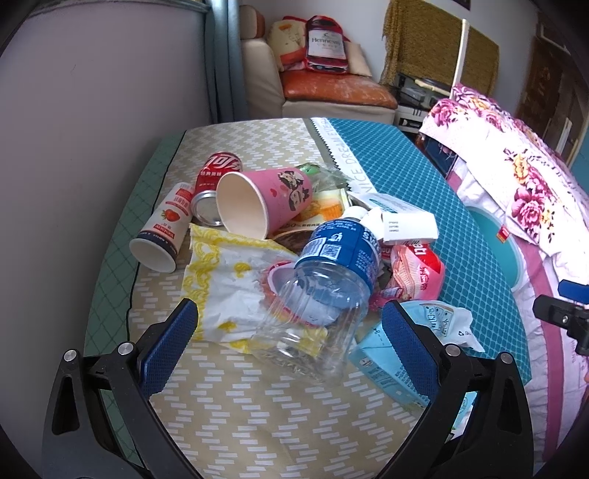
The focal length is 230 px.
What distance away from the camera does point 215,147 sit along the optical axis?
0.39m

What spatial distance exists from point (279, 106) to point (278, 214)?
3.333ft

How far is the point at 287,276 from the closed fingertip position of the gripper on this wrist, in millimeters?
64

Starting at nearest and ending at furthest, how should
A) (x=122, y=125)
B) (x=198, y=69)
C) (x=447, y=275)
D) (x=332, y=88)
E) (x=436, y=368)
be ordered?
(x=436, y=368), (x=447, y=275), (x=122, y=125), (x=198, y=69), (x=332, y=88)

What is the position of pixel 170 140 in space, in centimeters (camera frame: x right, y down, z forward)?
(-26.4, -22.2, 42.5)

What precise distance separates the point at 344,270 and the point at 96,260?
1.211ft

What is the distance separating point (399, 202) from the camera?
22.3 cm

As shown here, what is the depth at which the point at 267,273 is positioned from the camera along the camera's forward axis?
189 millimetres

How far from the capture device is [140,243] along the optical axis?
7.81 inches

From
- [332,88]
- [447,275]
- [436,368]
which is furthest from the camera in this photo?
[332,88]

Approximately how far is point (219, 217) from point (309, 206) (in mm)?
109

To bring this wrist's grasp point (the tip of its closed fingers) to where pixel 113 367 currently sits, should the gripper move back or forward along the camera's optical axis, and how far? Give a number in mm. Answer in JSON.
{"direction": "back", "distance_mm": 82}

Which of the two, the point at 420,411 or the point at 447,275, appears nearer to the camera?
the point at 420,411

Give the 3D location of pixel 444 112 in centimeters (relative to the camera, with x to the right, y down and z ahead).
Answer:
(59.8, -48.4, 60.9)

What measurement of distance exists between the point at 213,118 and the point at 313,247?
1.11m

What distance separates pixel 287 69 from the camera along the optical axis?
1.10m

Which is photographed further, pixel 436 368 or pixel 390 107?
pixel 390 107

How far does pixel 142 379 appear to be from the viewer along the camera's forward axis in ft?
0.17

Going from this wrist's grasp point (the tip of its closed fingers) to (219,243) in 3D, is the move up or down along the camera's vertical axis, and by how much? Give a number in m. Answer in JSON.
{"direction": "up", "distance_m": 0.032}

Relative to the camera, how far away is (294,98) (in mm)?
966

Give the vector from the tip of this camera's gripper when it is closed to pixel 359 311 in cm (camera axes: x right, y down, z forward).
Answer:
(4.9, 1.4, 1.4)

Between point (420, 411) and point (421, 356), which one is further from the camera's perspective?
point (420, 411)

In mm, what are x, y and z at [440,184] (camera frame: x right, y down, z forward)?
(283, -102, 342)

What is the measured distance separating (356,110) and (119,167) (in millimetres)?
1094

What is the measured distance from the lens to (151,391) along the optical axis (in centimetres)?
5.4

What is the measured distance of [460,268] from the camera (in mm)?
236

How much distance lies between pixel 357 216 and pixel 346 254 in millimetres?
63
